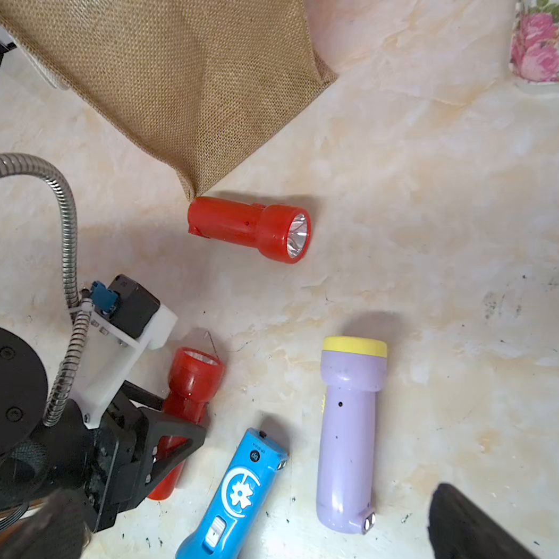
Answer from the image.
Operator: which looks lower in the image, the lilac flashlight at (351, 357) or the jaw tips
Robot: The jaw tips are lower in the image.
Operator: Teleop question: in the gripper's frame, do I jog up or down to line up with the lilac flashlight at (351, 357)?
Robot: You'd move down.
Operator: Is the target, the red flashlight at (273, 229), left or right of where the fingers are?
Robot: For the red flashlight at (273, 229), it's right.
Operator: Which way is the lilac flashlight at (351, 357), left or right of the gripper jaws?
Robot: Right, judging by the image.
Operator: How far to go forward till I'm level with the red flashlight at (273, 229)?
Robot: About 23.0 cm, forward only.
